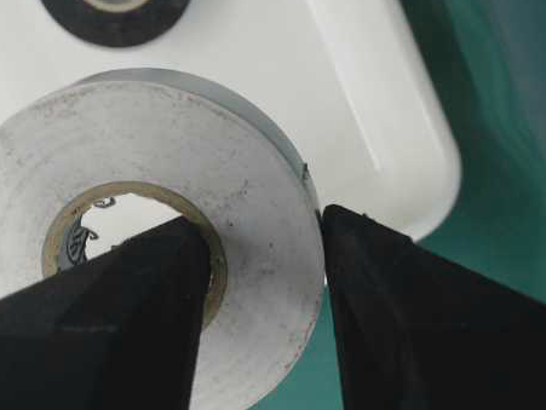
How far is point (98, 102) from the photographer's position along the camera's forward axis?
14.0 cm

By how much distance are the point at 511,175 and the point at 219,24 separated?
16.0cm

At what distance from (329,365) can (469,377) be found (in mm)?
305

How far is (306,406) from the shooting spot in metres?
0.380

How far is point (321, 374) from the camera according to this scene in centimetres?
37.9

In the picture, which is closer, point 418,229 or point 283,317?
point 283,317

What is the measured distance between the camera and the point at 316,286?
5.88 inches

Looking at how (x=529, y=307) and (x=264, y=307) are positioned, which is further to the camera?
(x=264, y=307)

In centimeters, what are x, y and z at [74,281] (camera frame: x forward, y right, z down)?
(10.9, -2.8, 1.1)

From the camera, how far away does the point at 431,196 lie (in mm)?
342

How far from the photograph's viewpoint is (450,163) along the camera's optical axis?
334mm

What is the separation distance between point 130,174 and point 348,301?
0.152 feet

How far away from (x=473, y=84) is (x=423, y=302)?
298 mm

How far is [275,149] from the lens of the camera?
0.140m

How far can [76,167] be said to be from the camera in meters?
0.143

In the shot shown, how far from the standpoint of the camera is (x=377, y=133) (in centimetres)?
36.6

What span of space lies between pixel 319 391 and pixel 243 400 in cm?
23.1

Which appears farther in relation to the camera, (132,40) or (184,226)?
(132,40)

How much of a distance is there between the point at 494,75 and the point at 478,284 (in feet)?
0.965

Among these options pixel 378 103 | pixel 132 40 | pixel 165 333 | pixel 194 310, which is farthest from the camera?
pixel 378 103

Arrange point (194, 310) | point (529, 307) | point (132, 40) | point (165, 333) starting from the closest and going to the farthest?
point (529, 307) → point (165, 333) → point (194, 310) → point (132, 40)

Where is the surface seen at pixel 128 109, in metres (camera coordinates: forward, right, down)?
(0.140, -0.026, -0.017)

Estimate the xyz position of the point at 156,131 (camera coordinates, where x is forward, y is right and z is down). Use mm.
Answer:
(141, -21, -13)
